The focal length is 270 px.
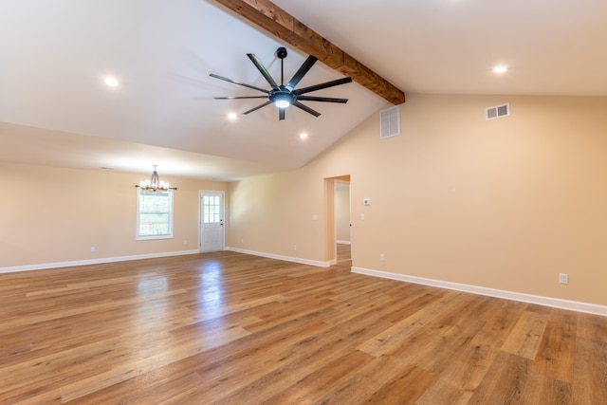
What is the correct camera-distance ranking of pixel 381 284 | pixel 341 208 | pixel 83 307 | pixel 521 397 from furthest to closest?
1. pixel 341 208
2. pixel 381 284
3. pixel 83 307
4. pixel 521 397

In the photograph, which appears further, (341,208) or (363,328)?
(341,208)

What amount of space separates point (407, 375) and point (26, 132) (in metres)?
5.75

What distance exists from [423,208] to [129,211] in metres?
7.67

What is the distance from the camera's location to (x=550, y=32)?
7.29 ft

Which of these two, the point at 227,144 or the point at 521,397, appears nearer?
the point at 521,397

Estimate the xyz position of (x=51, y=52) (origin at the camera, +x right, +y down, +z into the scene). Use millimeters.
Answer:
(-2612, -1554, 2777)

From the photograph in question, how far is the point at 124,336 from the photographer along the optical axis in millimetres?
2805

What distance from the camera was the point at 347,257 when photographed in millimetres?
7594

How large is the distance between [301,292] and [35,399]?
3061 millimetres

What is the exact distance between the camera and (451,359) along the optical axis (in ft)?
7.58

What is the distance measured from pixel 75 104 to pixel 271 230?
5.25m

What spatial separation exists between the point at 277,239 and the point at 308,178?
6.73 feet

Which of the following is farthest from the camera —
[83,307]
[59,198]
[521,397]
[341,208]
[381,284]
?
[341,208]

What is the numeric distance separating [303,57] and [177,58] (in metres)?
1.53

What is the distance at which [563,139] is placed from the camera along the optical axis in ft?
11.5

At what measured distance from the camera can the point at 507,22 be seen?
2223 mm

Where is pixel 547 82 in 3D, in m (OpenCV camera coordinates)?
(2.92, -1.43, 3.20)

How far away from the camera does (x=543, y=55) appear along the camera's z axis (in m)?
2.60

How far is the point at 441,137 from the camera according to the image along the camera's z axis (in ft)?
15.1

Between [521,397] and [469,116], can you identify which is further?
[469,116]

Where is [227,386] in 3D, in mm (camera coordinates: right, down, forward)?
(-561, 1351, 1966)

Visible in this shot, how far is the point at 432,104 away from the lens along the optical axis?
4.70 metres
